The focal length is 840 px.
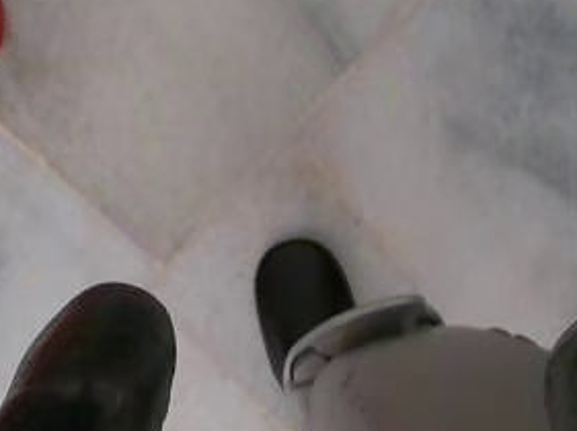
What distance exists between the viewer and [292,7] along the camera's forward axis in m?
0.621

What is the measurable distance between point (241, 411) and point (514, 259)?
0.757ft

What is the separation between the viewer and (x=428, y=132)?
2.027 ft

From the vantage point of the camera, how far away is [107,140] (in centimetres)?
62.0

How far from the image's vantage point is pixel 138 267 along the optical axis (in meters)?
0.618

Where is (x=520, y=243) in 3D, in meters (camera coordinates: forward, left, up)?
(0.615, -0.170, -0.021)

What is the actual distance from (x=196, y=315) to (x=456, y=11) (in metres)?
0.289

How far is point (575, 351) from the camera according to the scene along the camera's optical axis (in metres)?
0.092

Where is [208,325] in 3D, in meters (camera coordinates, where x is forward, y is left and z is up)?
(0.616, 0.060, -0.082)

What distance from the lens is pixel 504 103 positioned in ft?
2.023

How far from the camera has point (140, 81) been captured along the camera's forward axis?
0.621 m

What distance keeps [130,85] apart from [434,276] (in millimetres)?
260

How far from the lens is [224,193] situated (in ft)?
2.029

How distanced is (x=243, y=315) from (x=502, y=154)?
22.2 cm

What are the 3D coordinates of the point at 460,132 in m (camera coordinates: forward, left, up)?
(0.617, -0.125, 0.059)

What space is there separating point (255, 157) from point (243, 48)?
0.078m

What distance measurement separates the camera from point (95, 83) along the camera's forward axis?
2.038 ft

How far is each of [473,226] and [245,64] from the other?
203 millimetres
